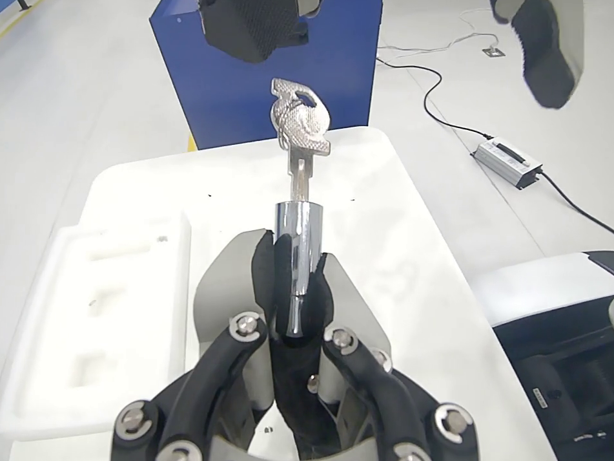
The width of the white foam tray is 21.6 centimeters.
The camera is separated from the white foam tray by 38.0 centimeters.
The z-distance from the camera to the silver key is 12.4 centimeters.
